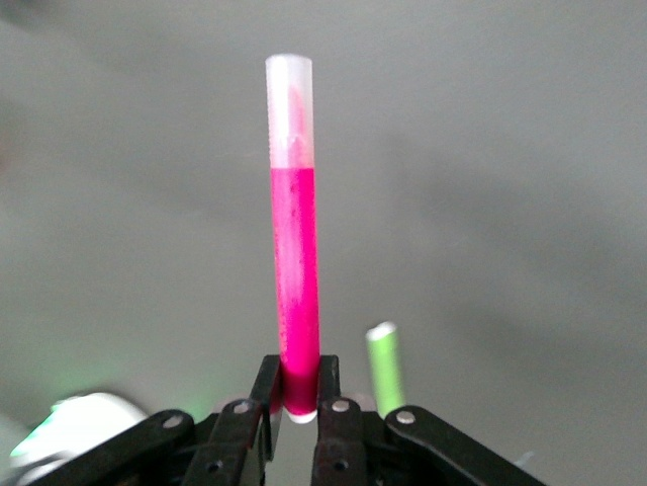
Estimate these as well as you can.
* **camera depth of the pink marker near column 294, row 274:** 13.8 cm
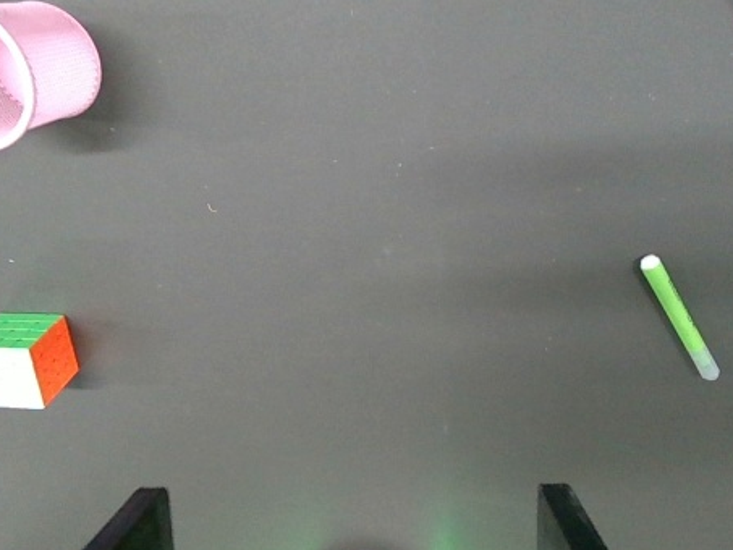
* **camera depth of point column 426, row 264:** 51.8 cm
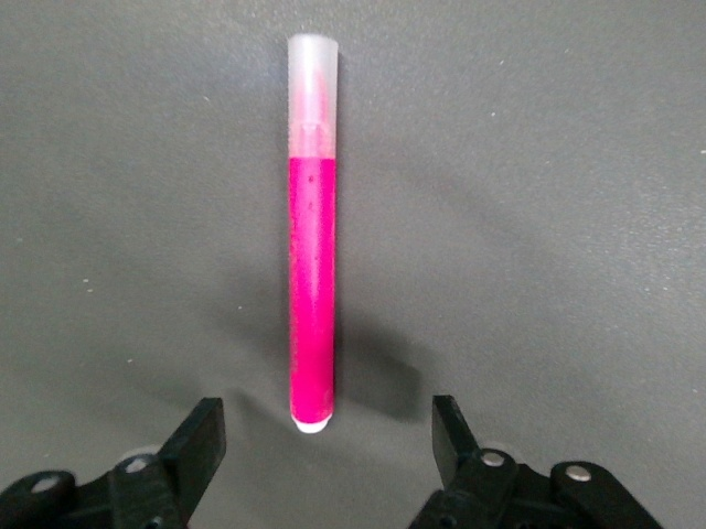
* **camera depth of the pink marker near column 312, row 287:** 14.7 cm
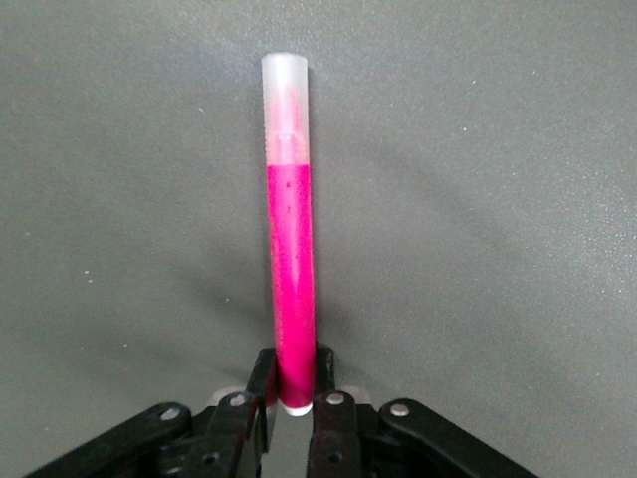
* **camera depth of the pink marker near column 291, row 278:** 13.6 cm
